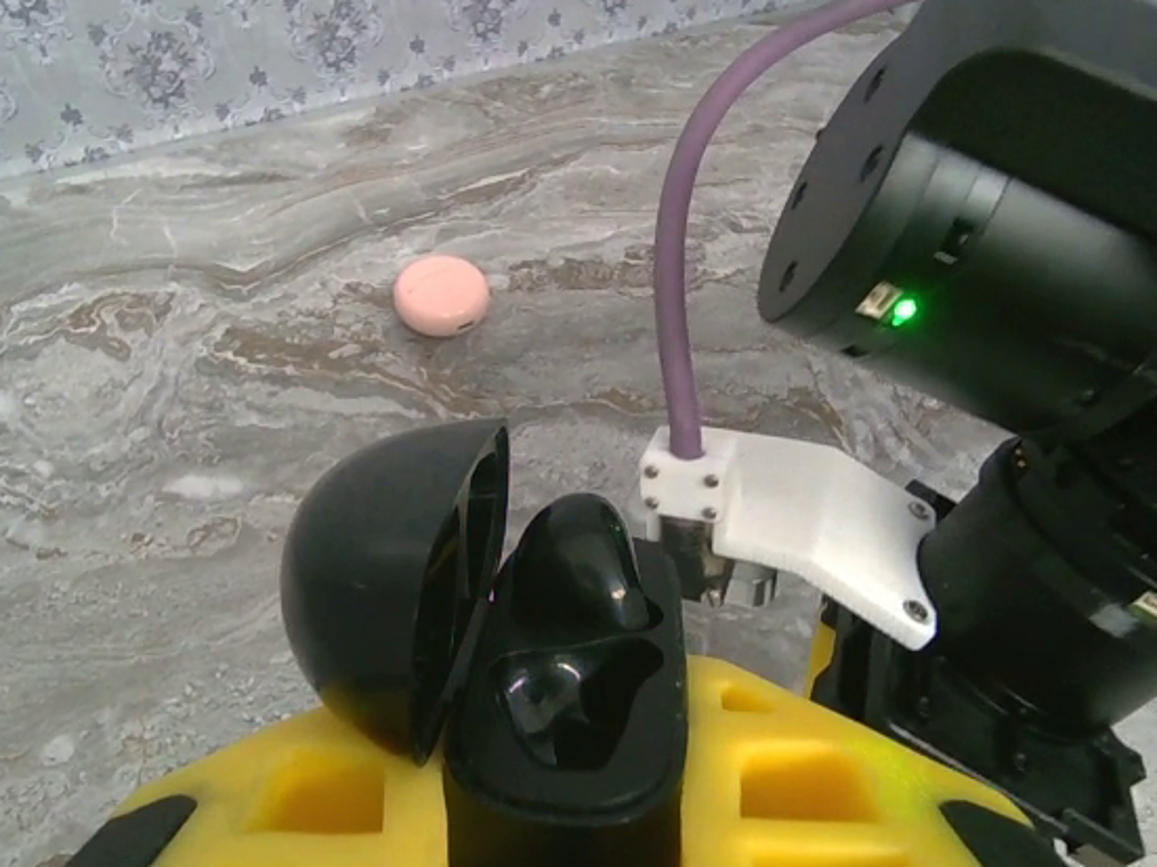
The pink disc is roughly 0.049 metres across.
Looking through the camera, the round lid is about 0.063 metres away.
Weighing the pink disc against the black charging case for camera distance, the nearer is the black charging case.
